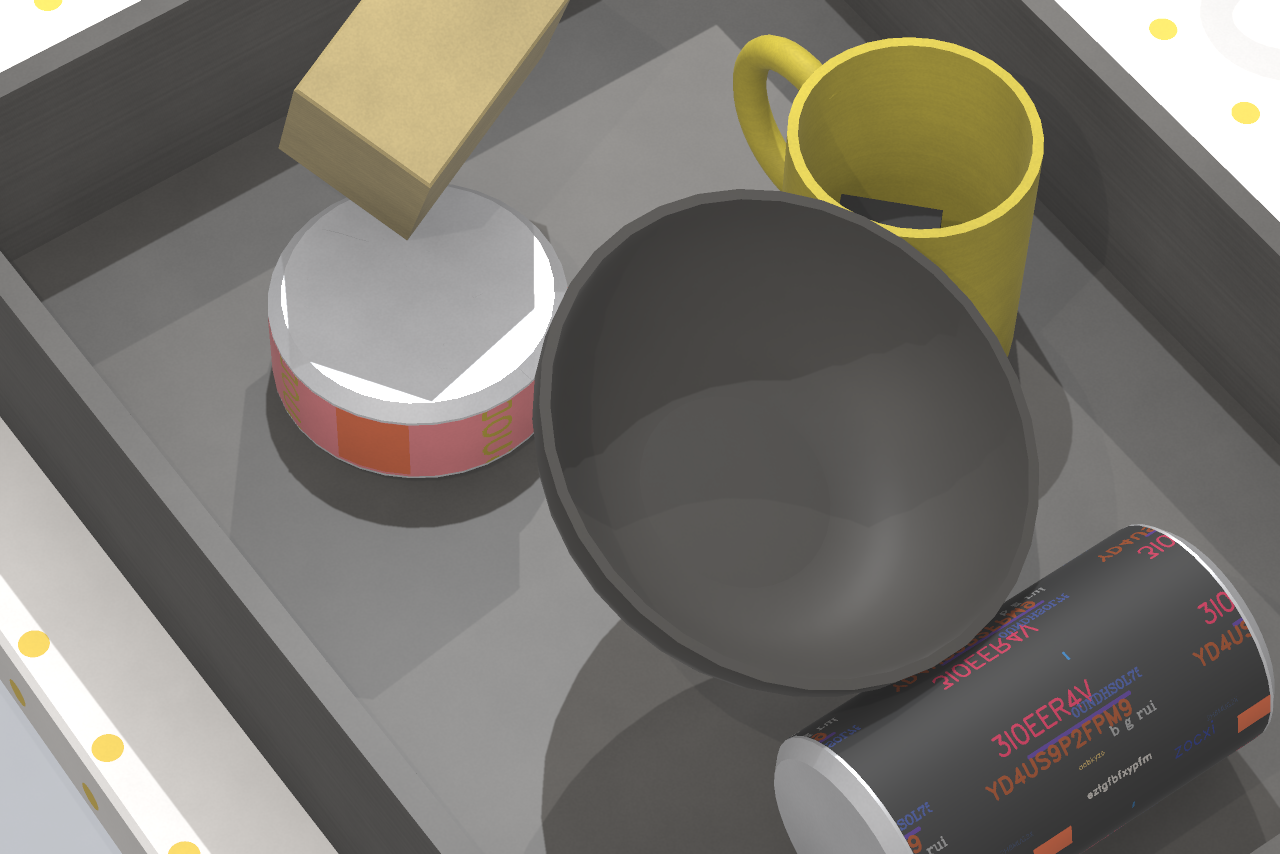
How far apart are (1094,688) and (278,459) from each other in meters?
0.253

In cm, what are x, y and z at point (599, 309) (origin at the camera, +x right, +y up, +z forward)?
(-1.1, 3.1, 108.2)

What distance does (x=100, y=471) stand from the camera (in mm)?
1109

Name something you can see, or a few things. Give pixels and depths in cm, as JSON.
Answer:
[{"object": "can", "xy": [414, 333], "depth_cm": 114.8}]

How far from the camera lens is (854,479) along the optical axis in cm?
111.2

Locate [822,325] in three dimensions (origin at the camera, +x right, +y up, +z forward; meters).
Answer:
(0.050, 0.028, 1.115)

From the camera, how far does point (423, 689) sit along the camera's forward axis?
1.123 meters

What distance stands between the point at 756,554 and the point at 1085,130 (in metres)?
0.177

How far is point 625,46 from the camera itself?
1255mm

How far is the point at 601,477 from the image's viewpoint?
42.66 inches

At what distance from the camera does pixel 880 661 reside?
107.0 cm

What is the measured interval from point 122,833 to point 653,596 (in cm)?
16.3

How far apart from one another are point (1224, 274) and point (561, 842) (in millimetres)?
248

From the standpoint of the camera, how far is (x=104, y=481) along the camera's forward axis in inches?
43.74

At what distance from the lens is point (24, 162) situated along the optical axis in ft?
3.849

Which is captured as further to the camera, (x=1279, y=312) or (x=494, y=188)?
(x=494, y=188)

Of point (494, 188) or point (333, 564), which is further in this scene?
point (494, 188)

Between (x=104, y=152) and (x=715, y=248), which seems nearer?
(x=715, y=248)
